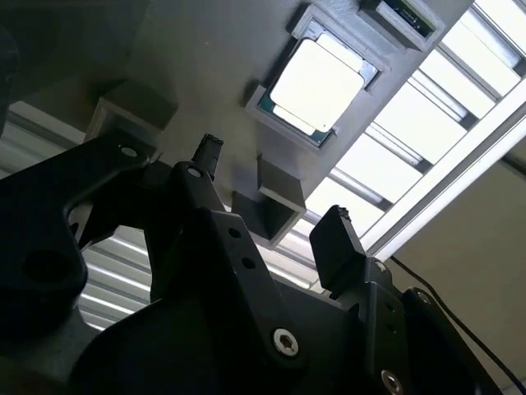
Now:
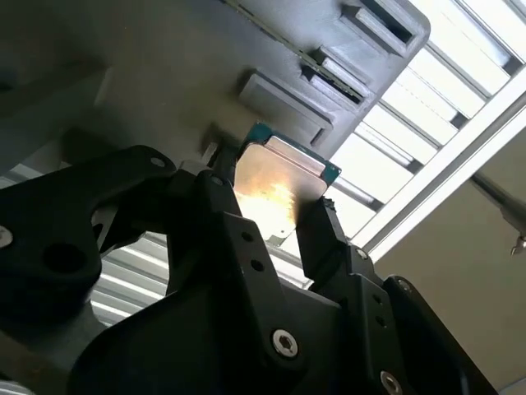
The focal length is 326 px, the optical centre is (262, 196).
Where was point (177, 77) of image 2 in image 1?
[224, 12]
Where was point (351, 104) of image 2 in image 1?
[418, 37]
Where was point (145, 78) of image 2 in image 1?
[189, 13]
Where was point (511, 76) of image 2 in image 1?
out of view
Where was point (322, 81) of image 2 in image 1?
[391, 10]
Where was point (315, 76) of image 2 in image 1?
[382, 4]
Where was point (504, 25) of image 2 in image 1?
out of view
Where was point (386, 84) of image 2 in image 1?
[450, 22]
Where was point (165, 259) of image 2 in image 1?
hidden
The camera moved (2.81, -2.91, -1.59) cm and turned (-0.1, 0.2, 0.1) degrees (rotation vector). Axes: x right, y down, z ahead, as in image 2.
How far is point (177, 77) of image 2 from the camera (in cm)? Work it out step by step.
Same point in image 1: (224, 12)
Lens distortion: small
Without the rotation = (224, 12) rotated by (0.1, -0.2, -0.1) degrees = (222, 11)
Shift in y = 11 − 77 = -66 px
Pixels from centre = 11 − 196 = -185 px
Depth = (focal length × move down − pixels from centre × move ahead) / shift = (326 × (-2.91) − (-185) × (-1.59)) / (-66) = (-948.66 − 294.15) / (-66) = -1242.81 / (-66) = 18.8 cm
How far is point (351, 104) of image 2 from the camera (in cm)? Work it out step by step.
Same point in image 1: (418, 37)
Lens distortion: small
Without the rotation = (418, 37) rotated by (0.1, -0.2, -0.1) degrees = (416, 36)
Shift in y = 36 − 104 = -68 px
Pixels from centre = 36 − 196 = -160 px
Depth = (focal length × move down − pixels from centre × move ahead) / shift = (326 × (-2.91) − (-160) × (-1.59)) / (-68) = (-948.66 − 254.4) / (-68) = -1203.06 / (-68) = 17.7 cm
